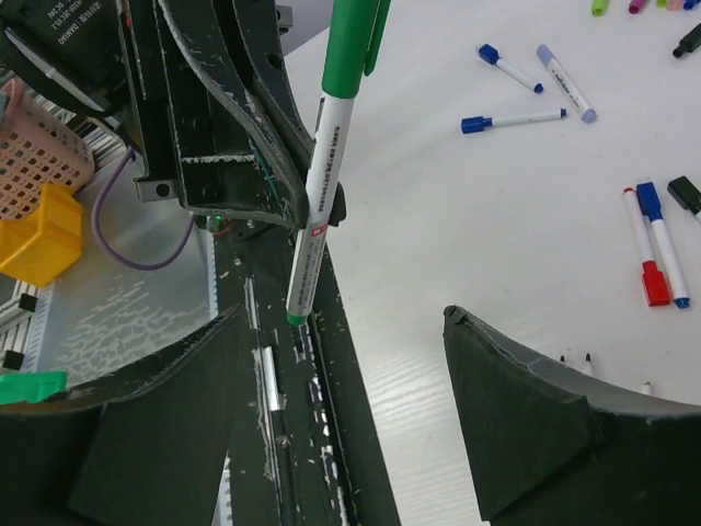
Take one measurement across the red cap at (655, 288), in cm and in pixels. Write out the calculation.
Actual size ≈ 3.5 cm
Endpoints: (649, 260), (660, 305)
Size in the image = √((660 − 649)² + (305 − 260)²) = 46 px
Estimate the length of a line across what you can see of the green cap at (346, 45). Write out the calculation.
Actual size ≈ 1.4 cm
Endpoints: (328, 43), (378, 51)
Size in the image = √((378 − 328)² + (51 − 43)²) = 51 px
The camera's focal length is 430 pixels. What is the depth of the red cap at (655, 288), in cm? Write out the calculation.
Distance from the camera = focal length × actual size / size in the image = 430 × 3.5 / 46 = 32.7 cm
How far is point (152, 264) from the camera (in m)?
0.626
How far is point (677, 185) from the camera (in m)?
0.335
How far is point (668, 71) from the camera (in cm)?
39.5
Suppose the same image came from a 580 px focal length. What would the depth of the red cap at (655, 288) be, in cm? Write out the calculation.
Distance from the camera = focal length × actual size / size in the image = 580 × 3.5 / 46 = 44.1 cm
